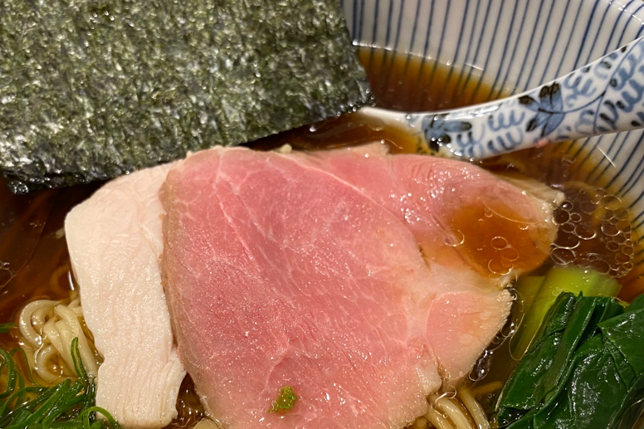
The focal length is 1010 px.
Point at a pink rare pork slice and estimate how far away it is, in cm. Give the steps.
Position in the image: (337, 287)
Edges: (175, 331), (554, 229)
Apparent size = sqrt((554 - 175)^2 + (331 - 229)^2) = 392 px
Real size ≈ 8.6 cm
Distance from the camera = focal length * real size / apparent size = 1010 * 8.6 / 392 = 22.2 cm
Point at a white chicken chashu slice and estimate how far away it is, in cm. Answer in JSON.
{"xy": [127, 299], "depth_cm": 22.2}
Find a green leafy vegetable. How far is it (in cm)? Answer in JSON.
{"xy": [576, 405], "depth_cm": 19.2}
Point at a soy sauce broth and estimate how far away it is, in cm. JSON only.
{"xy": [37, 254], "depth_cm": 24.3}
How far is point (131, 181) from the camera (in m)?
0.241
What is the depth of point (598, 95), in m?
0.220
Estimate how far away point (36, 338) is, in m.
0.224
